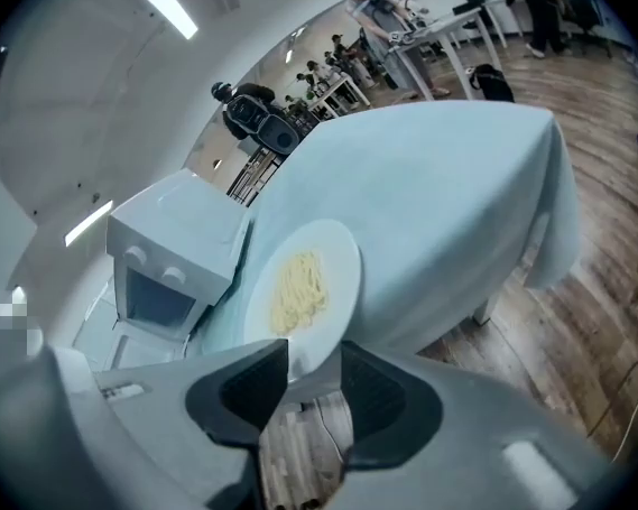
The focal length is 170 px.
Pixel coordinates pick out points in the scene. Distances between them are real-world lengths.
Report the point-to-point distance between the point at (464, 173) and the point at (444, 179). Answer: Around 1.5 cm.
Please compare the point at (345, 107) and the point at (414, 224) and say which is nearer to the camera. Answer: Pretty sure it's the point at (414, 224).
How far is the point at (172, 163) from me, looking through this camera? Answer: 260.6 cm.
